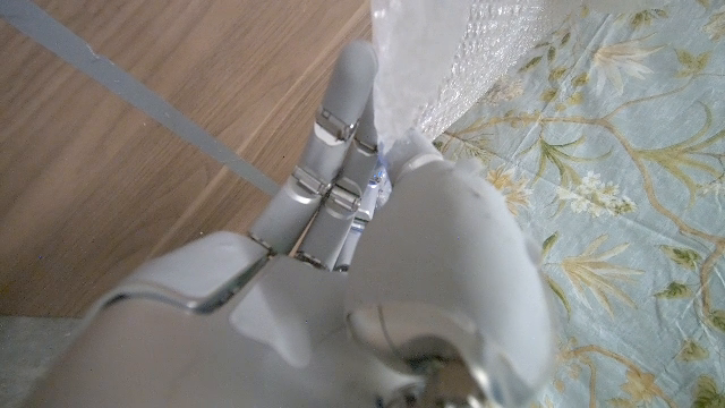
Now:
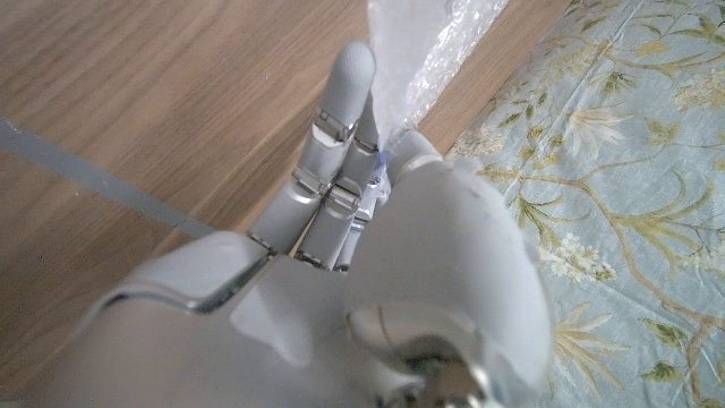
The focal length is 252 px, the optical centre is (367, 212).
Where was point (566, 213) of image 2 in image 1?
[588, 152]
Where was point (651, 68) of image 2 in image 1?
out of view
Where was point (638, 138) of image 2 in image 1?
[666, 71]
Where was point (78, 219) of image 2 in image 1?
[146, 150]
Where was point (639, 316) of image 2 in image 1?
[656, 243]
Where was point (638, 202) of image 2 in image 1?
[662, 135]
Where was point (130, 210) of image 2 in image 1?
[187, 144]
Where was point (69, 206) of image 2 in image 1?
[138, 137]
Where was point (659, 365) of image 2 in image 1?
[672, 285]
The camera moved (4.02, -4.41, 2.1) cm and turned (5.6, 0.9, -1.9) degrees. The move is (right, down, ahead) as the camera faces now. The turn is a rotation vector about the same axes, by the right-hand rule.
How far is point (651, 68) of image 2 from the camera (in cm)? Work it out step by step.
Same point in image 1: out of view, so can't triangulate
Depth by eye ~ 46.9 cm
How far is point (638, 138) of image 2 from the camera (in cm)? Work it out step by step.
Same point in image 1: (666, 71)
Lens distortion: small, but non-square pixels can throw off triangulation
Depth by eye ~ 43.5 cm
